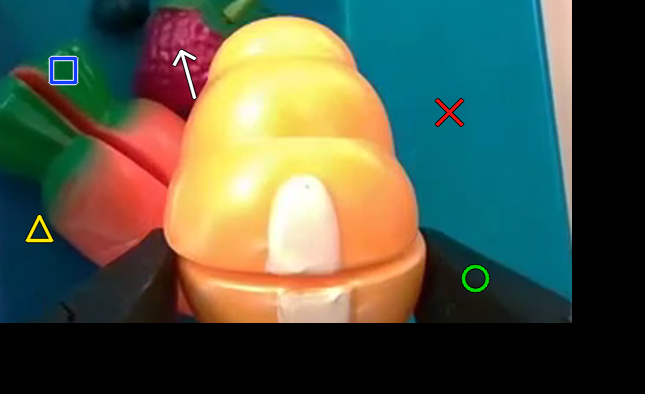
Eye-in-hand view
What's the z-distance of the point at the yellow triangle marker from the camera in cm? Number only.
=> 14.3
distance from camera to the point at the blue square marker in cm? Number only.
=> 11.7
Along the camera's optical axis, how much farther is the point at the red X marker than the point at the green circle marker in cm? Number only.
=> 6.6
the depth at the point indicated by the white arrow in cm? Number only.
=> 13.2
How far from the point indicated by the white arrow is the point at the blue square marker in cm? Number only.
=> 2.8
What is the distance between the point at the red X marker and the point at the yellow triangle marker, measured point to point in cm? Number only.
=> 11.2
